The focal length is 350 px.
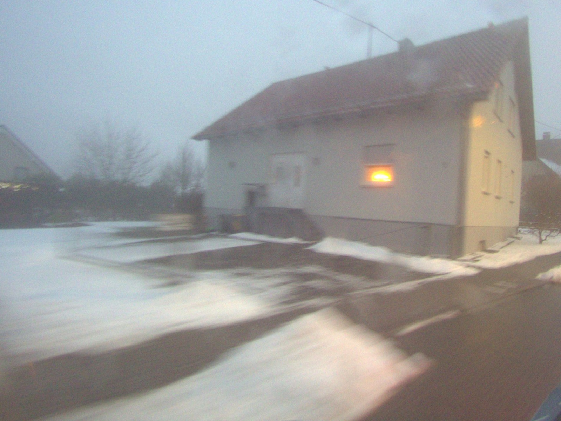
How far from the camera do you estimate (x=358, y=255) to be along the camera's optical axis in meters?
9.91

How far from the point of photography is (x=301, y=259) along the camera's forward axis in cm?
899

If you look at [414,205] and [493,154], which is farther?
[493,154]

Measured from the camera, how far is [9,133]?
1291 inches

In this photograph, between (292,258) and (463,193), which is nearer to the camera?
(292,258)

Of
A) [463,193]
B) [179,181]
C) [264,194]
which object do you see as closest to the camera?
[463,193]

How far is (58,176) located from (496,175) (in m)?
33.4

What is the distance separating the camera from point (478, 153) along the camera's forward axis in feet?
34.4

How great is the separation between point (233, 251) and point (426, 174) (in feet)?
21.1

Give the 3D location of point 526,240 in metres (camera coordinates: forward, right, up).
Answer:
(14.19, 10.30, -1.21)

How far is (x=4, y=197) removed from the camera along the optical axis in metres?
28.3

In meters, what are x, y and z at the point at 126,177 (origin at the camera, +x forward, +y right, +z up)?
(27.53, -11.91, 2.49)

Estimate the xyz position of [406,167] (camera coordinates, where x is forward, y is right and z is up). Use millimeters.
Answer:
(11261, 4137, 1354)

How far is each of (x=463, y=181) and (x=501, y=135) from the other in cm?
478

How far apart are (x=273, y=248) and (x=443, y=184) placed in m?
5.57

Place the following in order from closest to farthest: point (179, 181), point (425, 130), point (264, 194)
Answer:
point (425, 130) → point (264, 194) → point (179, 181)

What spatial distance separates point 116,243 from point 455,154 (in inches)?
367

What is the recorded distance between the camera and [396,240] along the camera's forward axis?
1143cm

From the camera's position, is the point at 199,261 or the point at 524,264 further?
the point at 524,264

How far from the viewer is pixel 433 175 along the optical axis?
35.0ft

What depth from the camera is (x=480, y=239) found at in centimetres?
1112

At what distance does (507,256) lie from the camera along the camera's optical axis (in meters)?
9.93

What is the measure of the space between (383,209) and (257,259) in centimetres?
515
